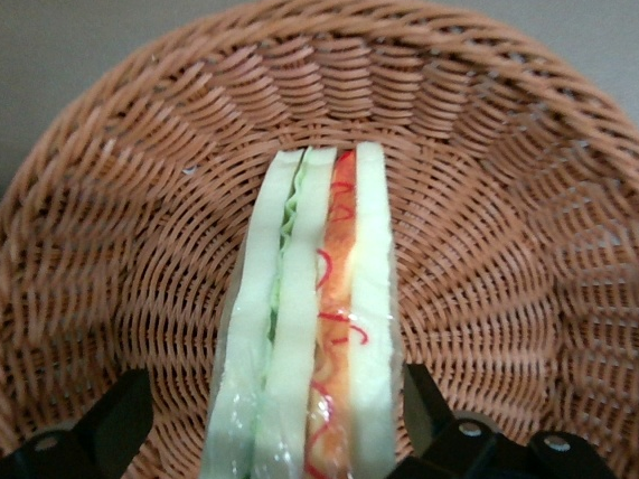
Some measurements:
Q1. What's the camera depth reading for the basket at x=513, y=187? Reply in plain English.
A1. Somewhere near 7.6 inches.

Q2. What's the camera depth reading for the sandwich at x=312, y=301? Reply in plain English.
A2. Somewhere near 5.3 inches.

Q3. What's the camera depth reading for pixel x=628, y=233? Reply in plain English.
A3. Somewhere near 6.5 inches.

Q4. What's the camera depth reading for pixel x=132, y=19? Reply in plain English.
A4. Somewhere near 8.3 inches.

